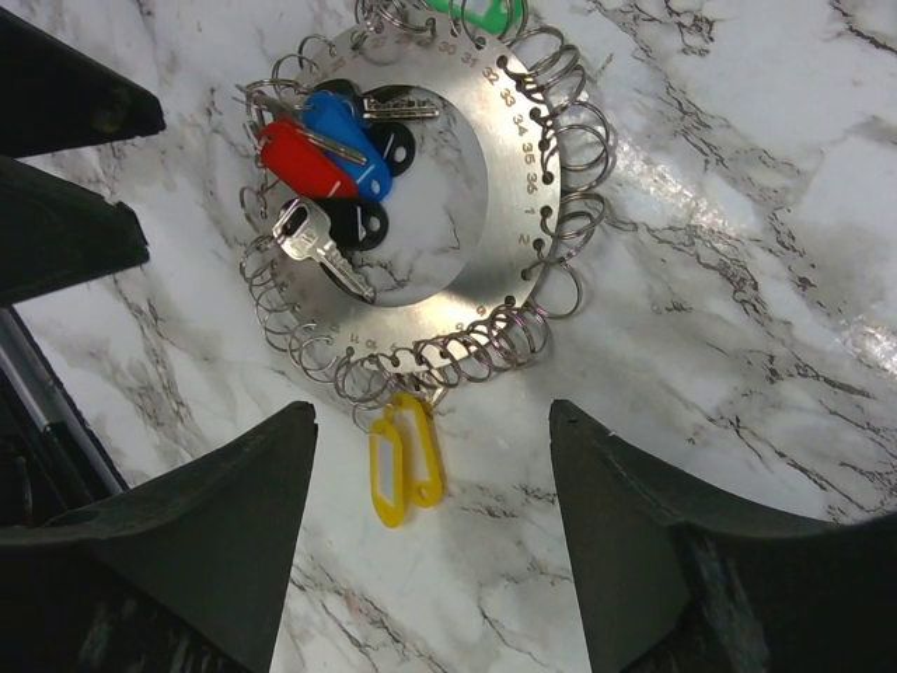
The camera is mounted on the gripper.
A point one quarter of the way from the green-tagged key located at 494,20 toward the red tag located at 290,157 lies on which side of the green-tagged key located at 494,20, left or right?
left
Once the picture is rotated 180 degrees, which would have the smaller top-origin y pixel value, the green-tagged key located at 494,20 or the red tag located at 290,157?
the red tag
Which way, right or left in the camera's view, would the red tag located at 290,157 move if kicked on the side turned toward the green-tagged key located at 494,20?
left
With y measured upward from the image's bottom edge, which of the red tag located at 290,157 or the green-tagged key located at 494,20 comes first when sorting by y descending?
the green-tagged key
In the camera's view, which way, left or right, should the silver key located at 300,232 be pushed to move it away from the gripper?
left
